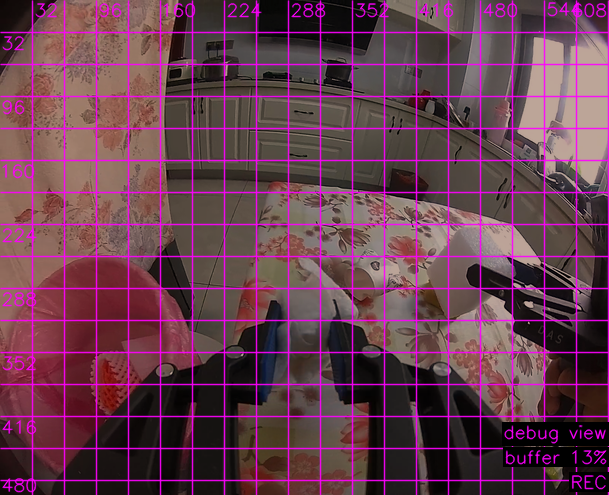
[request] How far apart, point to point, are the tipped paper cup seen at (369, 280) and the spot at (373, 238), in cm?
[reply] 14.8 cm
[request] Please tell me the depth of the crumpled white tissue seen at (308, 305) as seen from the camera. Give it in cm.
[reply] 11.4 cm
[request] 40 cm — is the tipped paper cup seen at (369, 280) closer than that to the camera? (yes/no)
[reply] yes
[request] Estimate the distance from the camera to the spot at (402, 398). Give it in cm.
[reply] 5.3 cm
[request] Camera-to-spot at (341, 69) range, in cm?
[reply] 132.8 cm
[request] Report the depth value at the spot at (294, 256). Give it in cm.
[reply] 33.2 cm
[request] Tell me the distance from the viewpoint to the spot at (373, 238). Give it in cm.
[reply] 38.6 cm
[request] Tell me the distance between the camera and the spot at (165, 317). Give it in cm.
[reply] 15.6 cm
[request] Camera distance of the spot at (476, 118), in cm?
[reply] 132.1 cm
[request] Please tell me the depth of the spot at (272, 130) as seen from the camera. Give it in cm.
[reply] 146.1 cm
